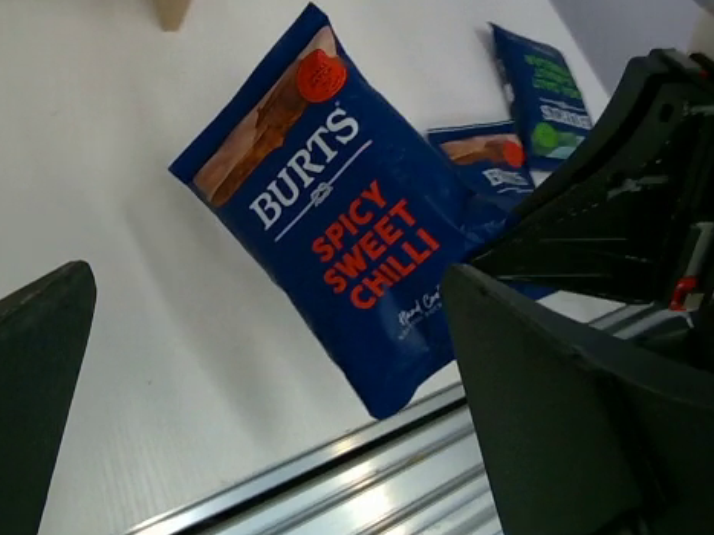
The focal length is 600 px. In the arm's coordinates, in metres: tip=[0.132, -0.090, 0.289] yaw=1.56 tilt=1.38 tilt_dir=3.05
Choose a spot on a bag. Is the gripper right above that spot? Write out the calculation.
Bag: pixel (329, 188)
Going straight down, the gripper lands at: (97, 418)
Gap right in the image ≈ 0.079 m
Gap up in the image ≈ 0.100 m
Image right, in the arm's axes = (cos(yaw), sin(yaw)) = (cos(1.56), sin(1.56)) = (0.011, 1.000)
Image up, in the arm's axes = (-sin(yaw), cos(yaw)) = (-1.000, 0.011)
Move = gap right × image right + gap up × image up = 0.079 × (0.011, 1.000) + 0.100 × (-1.000, 0.011) = (-0.099, 0.080) m
Target = tip + move = (0.132, -0.090) + (-0.099, 0.080) = (0.033, -0.010) m
Length of the move = √((-0.099)² + 0.080²) = 0.127 m
Lined up (within 0.02 m)? 0.127 ≥ 0.02, so no
